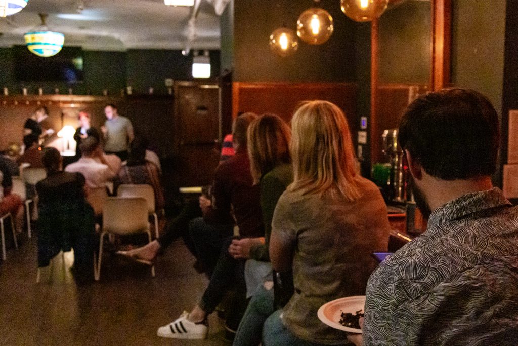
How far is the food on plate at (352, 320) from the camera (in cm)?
187.2
